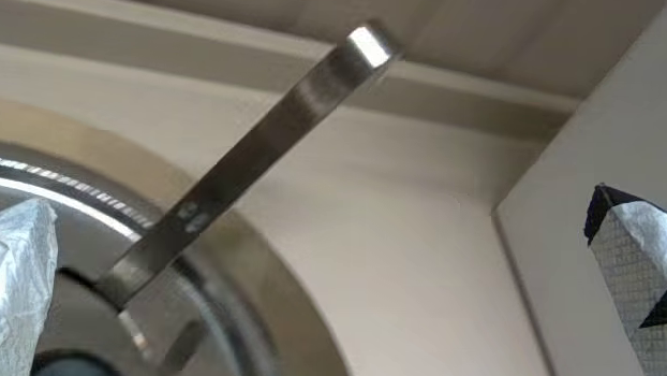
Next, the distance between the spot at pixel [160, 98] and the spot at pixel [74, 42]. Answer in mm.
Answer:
47
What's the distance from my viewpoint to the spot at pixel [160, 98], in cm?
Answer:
34
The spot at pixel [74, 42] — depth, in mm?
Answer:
324
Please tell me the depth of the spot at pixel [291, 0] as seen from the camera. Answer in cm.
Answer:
37
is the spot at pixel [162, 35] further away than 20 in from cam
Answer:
No
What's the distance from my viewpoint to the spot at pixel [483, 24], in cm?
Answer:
42
